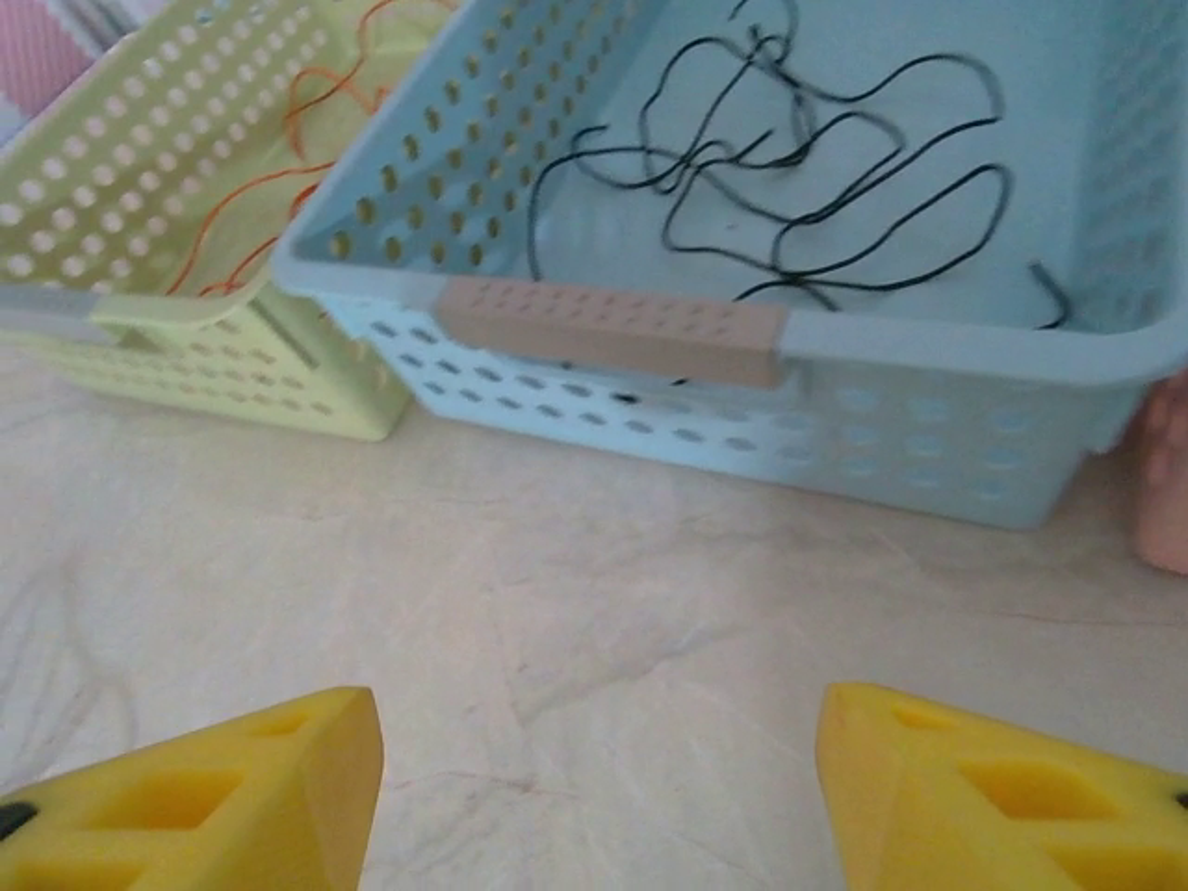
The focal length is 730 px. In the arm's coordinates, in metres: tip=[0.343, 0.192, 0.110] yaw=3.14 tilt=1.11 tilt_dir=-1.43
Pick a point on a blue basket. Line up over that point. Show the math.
Blue basket: pixel (925, 398)
Where the gripper would land: (712, 836)
Gap right in the image ≈ 0.058 m
Gap up in the image ≈ 0.064 m
Image right, in the arm's axes = (cos(yaw), sin(yaw)) = (cos(3.14), sin(3.14)) = (-1.000, 0.002)
Image up, in the arm's axes = (-sin(yaw), cos(yaw)) = (-0.002, -1.000)
Move = gap right · image right + gap up · image up = 0.058 · (-1.000, 0.002) + 0.064 · (-0.002, -1.000) = (-0.058, -0.064) m
New position = tip + move = (0.343, 0.192) + (-0.058, -0.064) = (0.285, 0.128) m
Distance to move = √((-0.058)² + (-0.064)²) = 0.086 m
Already lined up (within 0.02 m)? 0.086 ≥ 0.02, so no
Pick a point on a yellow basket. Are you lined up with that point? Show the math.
Yellow basket: pixel (114, 184)
Where the gripper would land: (712, 836)
Gap right in the image ≈ -0.250 m
Gap up in the image ≈ 0.283 m
Image right, in the arm's axes = (cos(yaw), sin(yaw)) = (cos(3.14), sin(3.14)) = (-1.000, 0.002)
Image up, in the arm's axes = (-sin(yaw), cos(yaw)) = (-0.002, -1.000)
Move = gap right · image right + gap up · image up = -0.250 · (-1.000, 0.002) + 0.283 · (-0.002, -1.000) = (0.249, -0.283) m
New position = tip + move = (0.343, 0.192) + (0.249, -0.283) = (0.592, -0.091) m
Distance to move = √(0.249² + (-0.283)²) = 0.377 m
Lined up (within 0.02 m)? 0.377 ≥ 0.02, so no
